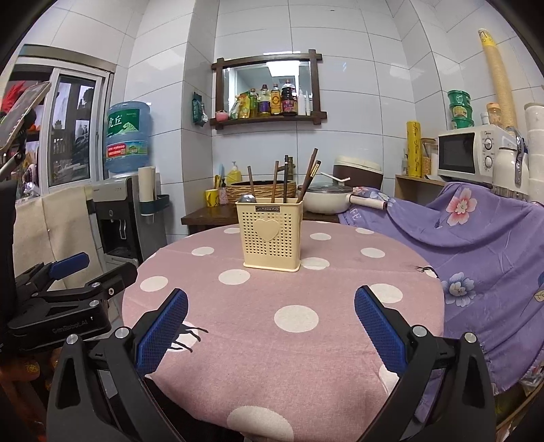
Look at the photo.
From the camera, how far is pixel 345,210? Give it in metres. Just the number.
0.956
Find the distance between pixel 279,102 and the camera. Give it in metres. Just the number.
1.138
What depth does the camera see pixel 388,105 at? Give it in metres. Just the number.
1.101
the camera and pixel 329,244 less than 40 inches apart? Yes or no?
Yes
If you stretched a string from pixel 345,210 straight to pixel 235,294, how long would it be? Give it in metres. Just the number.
0.746
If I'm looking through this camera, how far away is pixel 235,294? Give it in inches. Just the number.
15.0
